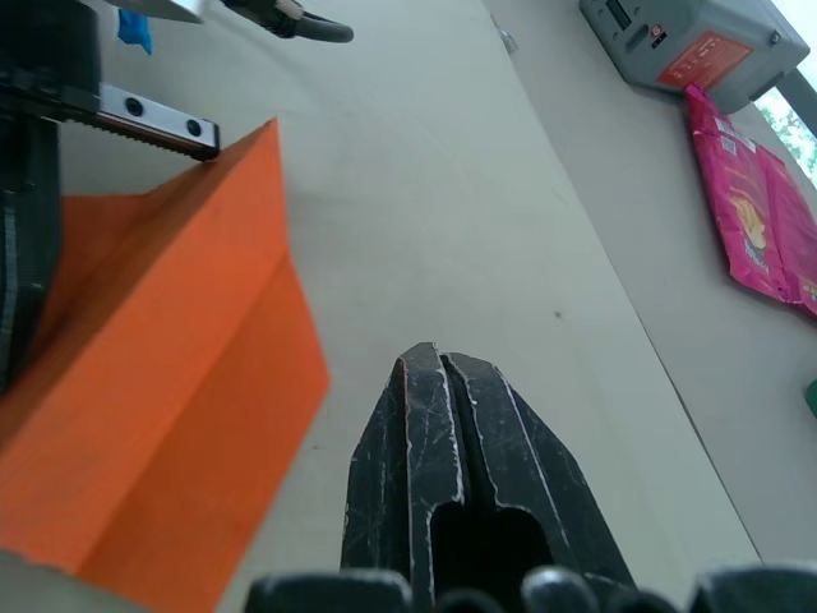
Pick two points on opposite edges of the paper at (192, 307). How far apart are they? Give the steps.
Actual span ≈ 13.1 cm
Edges: (100, 585), (251, 133)
Span in the image = √((251 − 100)² + (585 − 133)²) = 477 px
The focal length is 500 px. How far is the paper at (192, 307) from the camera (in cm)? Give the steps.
Distance from the camera = focal length × actual span / span in the image = 500 × 13.1 / 477 = 13.7 cm
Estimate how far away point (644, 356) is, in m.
0.28
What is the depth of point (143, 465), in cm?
12.8
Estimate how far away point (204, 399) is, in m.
0.14
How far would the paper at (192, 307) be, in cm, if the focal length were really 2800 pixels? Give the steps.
Distance from the camera = focal length × actual span / span in the image = 2800 × 13.1 / 477 = 76.9 cm
